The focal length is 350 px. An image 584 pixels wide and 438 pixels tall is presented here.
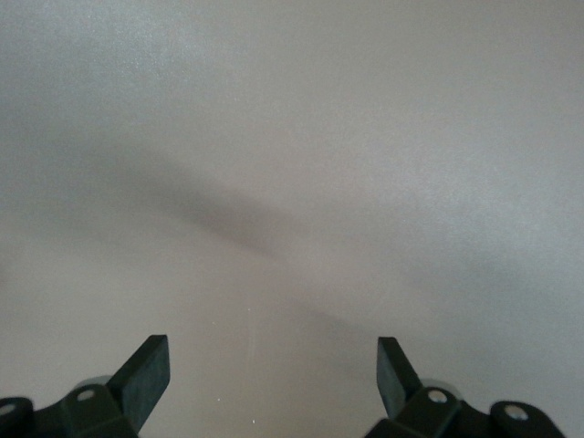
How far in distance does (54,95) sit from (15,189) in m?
0.073

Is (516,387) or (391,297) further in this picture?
(516,387)

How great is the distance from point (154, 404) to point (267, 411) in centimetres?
18.0

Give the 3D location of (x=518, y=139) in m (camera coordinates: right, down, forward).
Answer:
(0.155, -0.058, 0.243)

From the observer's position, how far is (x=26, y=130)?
0.237 metres

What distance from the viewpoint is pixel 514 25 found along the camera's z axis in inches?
8.90

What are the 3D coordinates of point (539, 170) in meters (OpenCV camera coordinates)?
(0.174, -0.037, 0.249)

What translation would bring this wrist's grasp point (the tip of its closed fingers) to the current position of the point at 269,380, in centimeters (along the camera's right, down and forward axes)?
(-1.0, 6.6, 12.2)

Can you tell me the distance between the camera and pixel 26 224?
25.2 cm

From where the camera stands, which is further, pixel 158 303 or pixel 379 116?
pixel 158 303

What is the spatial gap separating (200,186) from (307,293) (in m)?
0.112

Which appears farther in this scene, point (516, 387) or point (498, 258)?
point (516, 387)

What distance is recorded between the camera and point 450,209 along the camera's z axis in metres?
0.255

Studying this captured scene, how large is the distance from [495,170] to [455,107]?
2.10 inches

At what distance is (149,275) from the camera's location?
26.3cm

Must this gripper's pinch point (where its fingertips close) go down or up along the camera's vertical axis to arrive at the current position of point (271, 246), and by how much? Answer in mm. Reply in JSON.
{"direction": "up", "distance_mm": 45}

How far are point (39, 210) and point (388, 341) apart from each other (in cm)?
25.1

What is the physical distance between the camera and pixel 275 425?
0.974 ft

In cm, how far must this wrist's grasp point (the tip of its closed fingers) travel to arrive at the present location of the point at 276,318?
10.9

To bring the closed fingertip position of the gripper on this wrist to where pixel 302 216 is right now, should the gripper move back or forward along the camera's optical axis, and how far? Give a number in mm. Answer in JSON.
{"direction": "forward", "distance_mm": 90}

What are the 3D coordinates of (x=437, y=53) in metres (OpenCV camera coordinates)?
(0.093, -0.111, 0.229)

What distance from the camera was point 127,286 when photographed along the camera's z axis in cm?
26.5

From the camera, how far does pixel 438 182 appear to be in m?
0.250

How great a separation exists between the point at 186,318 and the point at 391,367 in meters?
0.188

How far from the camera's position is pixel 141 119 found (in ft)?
0.776
